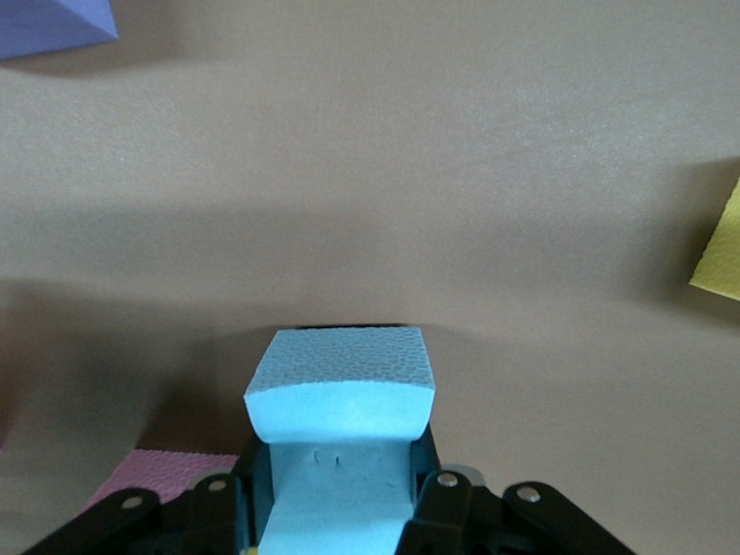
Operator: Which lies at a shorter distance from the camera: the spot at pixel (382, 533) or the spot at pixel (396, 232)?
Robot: the spot at pixel (382, 533)
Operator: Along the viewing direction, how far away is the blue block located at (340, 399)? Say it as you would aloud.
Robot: thirteen centimetres
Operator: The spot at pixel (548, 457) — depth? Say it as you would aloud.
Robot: twenty-one centimetres
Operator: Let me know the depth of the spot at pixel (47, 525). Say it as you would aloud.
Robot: twenty-two centimetres
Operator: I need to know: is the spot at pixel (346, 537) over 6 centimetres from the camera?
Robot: yes
